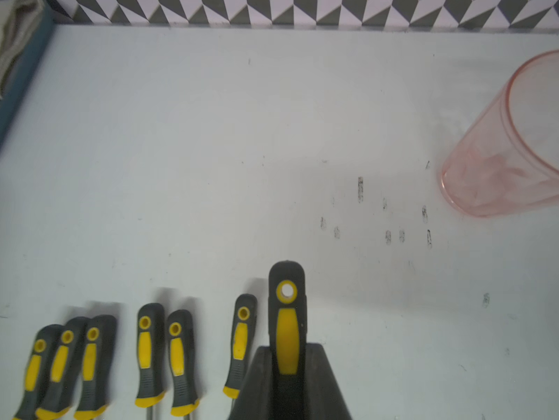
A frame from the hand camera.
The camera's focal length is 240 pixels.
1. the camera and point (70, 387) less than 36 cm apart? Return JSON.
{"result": true}
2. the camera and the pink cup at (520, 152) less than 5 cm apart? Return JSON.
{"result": false}
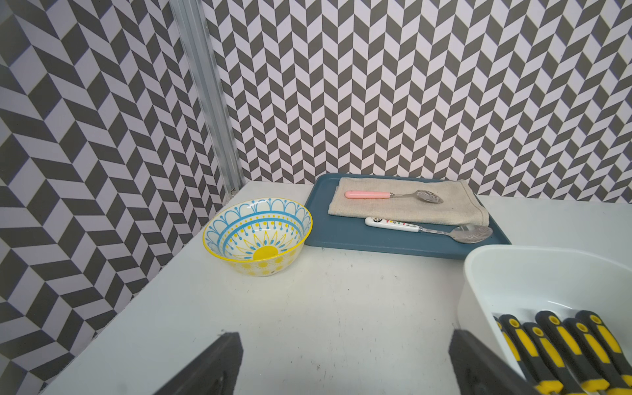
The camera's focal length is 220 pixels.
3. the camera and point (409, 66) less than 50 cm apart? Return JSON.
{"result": true}
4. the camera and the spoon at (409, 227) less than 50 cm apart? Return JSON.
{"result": true}
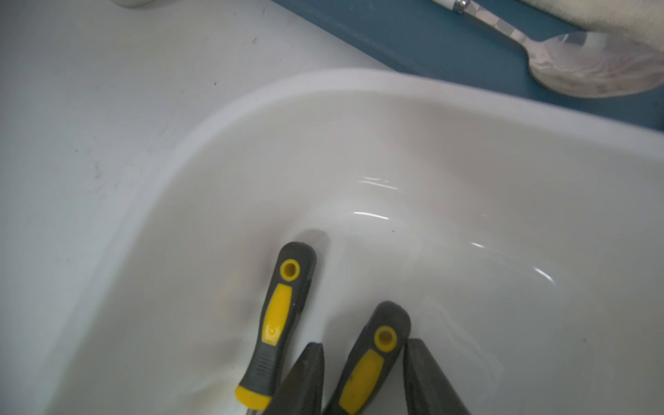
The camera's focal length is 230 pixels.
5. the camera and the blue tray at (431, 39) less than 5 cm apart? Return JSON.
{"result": false}
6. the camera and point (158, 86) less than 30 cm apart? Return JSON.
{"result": true}
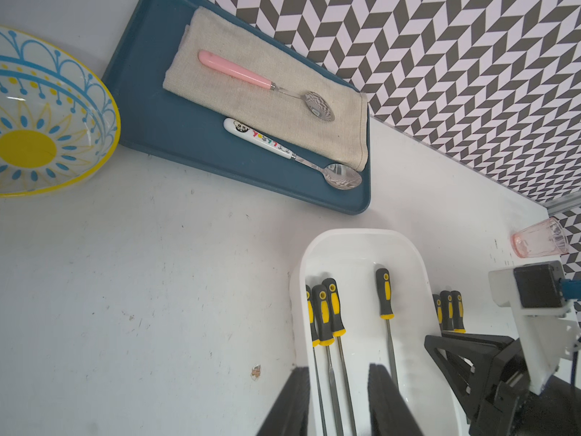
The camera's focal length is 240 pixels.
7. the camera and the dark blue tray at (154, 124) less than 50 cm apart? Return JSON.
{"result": true}
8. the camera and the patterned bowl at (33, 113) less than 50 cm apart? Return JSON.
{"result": true}
